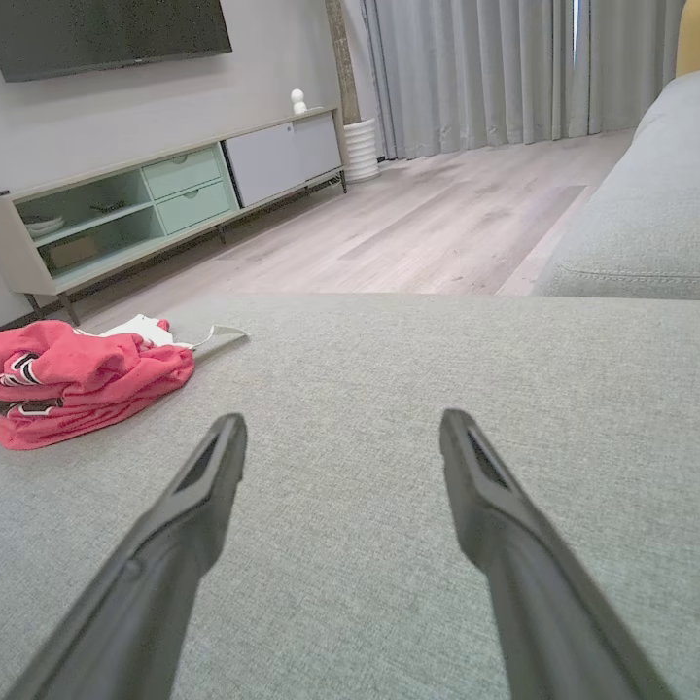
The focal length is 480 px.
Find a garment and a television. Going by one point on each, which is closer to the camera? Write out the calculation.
Garment: at (69, 380), depth ≈ 32.4 cm
Television: at (56, 37), depth ≈ 188.7 cm
Comparison: 32.4 < 188.7
Answer: garment
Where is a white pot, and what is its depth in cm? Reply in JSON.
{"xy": [359, 132], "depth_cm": 314.5}
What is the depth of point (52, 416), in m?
0.353
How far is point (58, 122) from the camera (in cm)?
201.8
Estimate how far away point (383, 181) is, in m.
3.159
